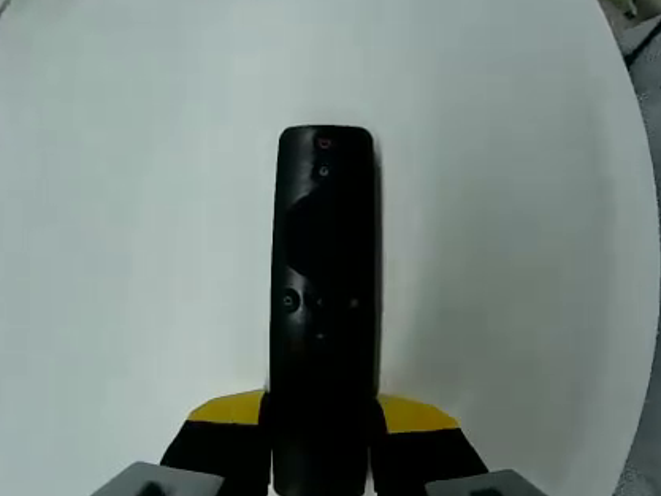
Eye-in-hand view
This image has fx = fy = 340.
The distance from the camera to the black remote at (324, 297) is 11.0 cm.
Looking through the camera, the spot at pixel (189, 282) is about 13.4 cm away.
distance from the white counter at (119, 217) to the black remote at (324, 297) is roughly 10.8 cm
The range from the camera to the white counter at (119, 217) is 13.9 cm.
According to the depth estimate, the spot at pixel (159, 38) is 15.0 cm from the camera.
